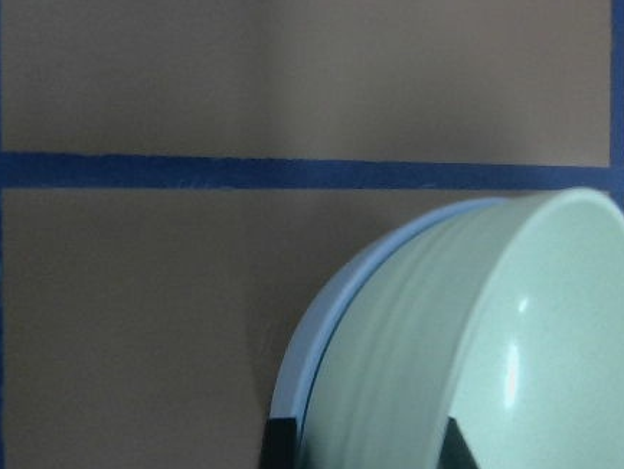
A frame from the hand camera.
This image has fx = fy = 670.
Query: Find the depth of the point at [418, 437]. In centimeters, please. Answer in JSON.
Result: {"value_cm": 12.8}
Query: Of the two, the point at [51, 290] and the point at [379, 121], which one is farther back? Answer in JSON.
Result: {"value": "point at [379, 121]"}
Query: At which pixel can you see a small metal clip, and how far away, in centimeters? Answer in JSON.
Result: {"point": null, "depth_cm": null}
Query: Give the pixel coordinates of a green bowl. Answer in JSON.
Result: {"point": [536, 360]}
